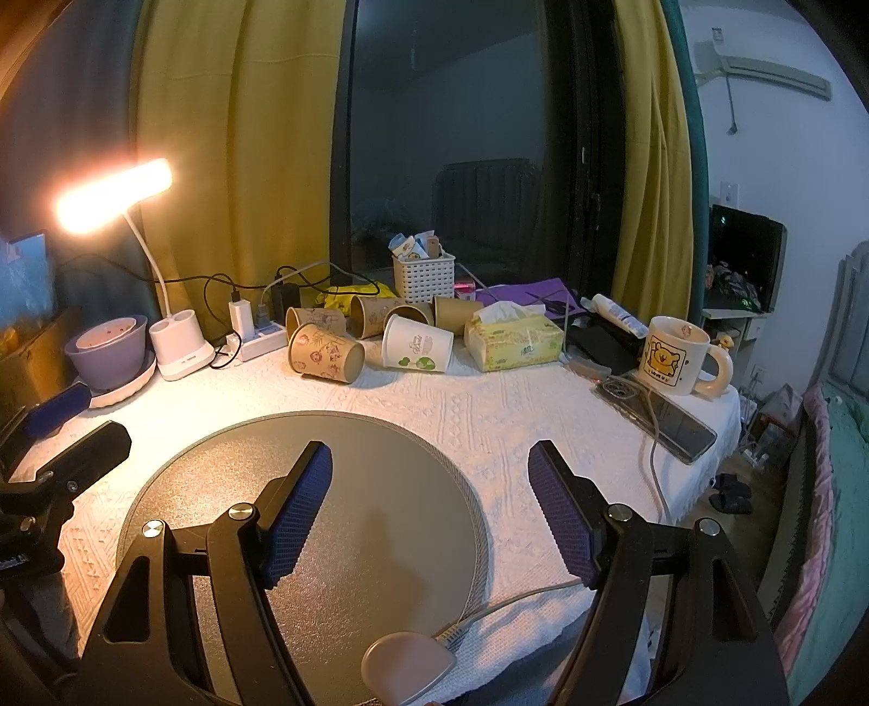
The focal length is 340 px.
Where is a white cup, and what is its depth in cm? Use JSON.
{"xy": [411, 344], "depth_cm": 41.9}
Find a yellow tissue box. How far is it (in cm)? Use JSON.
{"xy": [523, 341], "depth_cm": 43.3}
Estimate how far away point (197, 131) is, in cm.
34.6
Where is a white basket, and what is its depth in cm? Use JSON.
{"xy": [421, 280], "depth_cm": 57.8}
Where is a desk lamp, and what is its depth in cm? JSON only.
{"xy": [170, 349], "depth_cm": 42.0}
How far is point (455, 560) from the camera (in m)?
0.203
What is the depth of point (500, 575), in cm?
19.1
